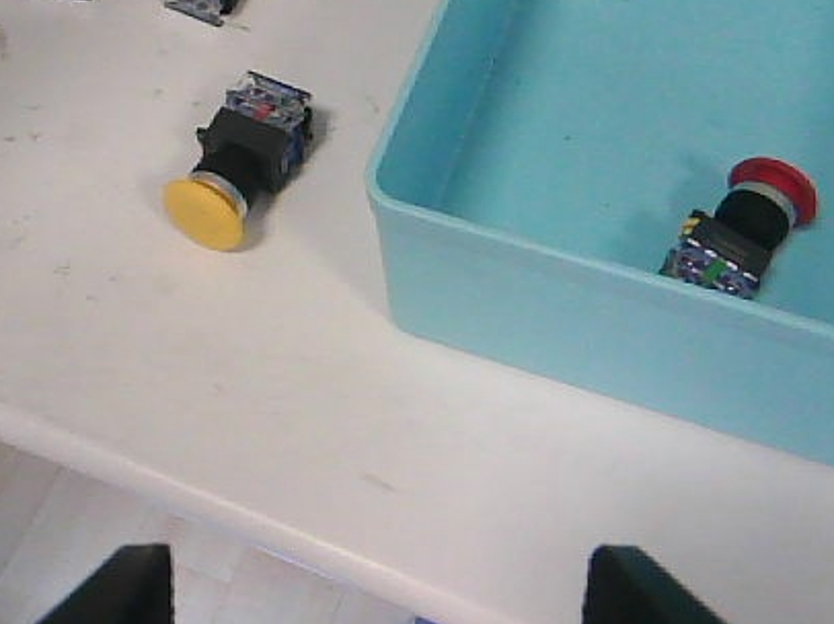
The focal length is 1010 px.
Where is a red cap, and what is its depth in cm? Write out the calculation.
Location: (777, 173)
Edges: (741, 162), (817, 208)
Span in the image = √((817 − 741)² + (208 − 162)²) = 89 px
Real span ≈ 3.7 cm
Depth = focal length × real span / span in the image = 1010 × 3.7 / 89 = 42.0 cm
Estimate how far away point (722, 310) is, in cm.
32.2
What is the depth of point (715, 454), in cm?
40.8
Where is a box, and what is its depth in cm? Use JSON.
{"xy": [613, 54], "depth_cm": 49.2}
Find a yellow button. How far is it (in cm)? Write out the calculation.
Location: (206, 214)
Edges: (169, 185), (242, 243)
Span in the image = √((242 − 169)² + (243 − 185)²) = 93 px
Real span ≈ 3.8 cm
Depth = focal length × real span / span in the image = 1010 × 3.8 / 93 = 41.3 cm
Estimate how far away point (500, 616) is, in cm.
37.9
